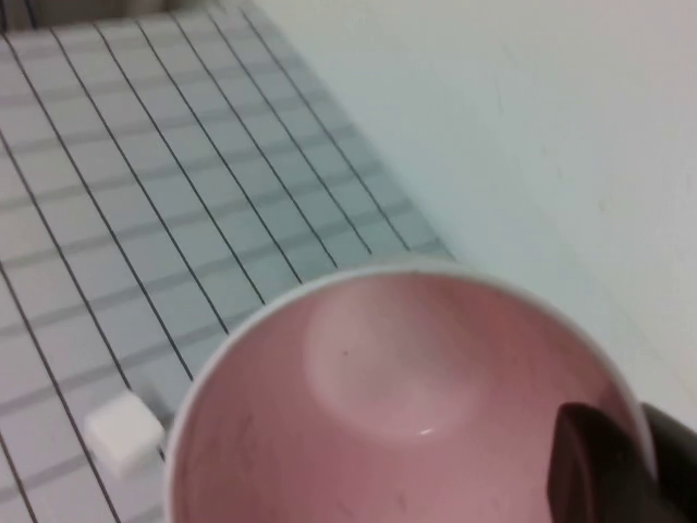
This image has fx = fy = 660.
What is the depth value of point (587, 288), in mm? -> 525 millimetres.
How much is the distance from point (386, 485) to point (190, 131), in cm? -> 49.5 centimetres.
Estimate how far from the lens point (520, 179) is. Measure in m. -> 0.540 metres.
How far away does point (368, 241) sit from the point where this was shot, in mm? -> 603 millimetres.
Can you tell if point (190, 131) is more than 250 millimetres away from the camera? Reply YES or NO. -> YES.
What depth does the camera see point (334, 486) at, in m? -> 0.156 metres.
